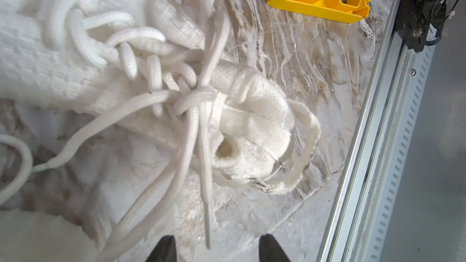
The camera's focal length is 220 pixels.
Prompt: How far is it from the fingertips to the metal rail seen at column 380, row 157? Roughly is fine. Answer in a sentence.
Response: Measured at the fingertips, my distance to the metal rail seen at column 380, row 157 is 295 mm.

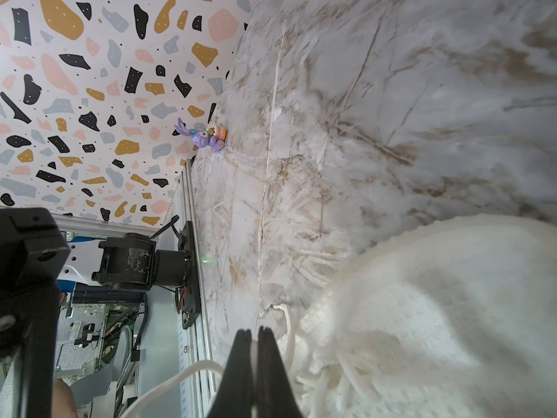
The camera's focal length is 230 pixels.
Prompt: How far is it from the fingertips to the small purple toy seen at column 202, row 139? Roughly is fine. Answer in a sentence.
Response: Measured at the fingertips, my distance to the small purple toy seen at column 202, row 139 is 381 mm.

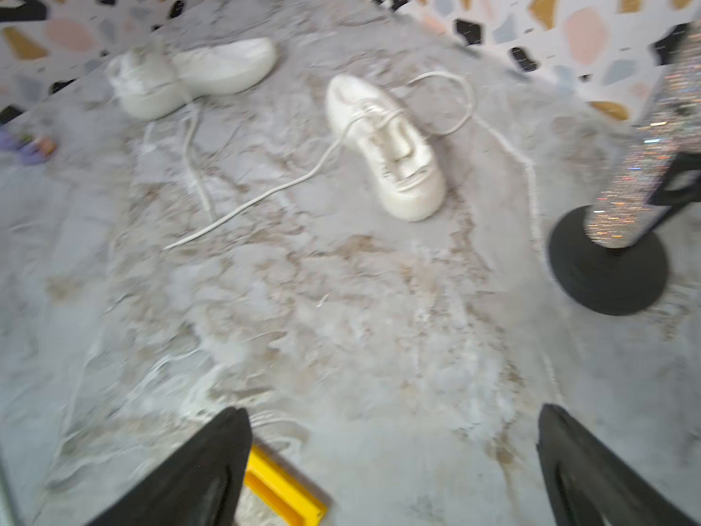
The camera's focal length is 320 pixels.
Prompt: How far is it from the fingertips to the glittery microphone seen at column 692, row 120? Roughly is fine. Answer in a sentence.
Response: Measured at the fingertips, my distance to the glittery microphone seen at column 692, row 120 is 181 mm.

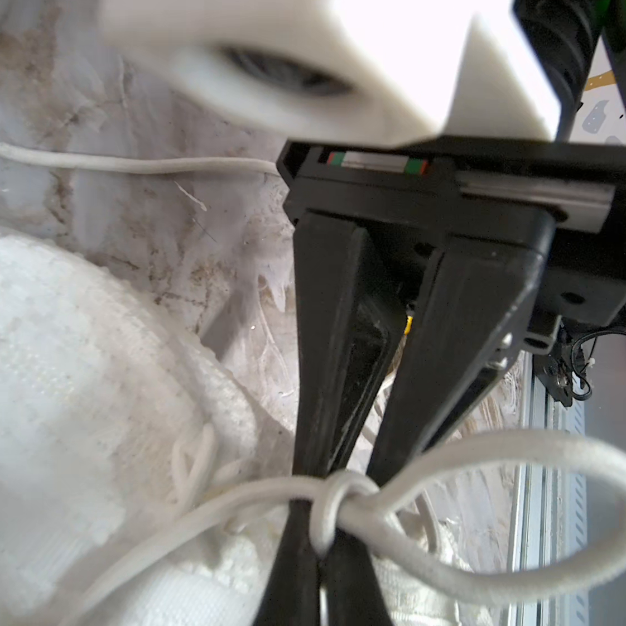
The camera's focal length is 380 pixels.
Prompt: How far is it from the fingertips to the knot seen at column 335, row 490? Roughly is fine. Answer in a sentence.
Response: Measured at the fingertips, my distance to the knot seen at column 335, row 490 is 20 mm.

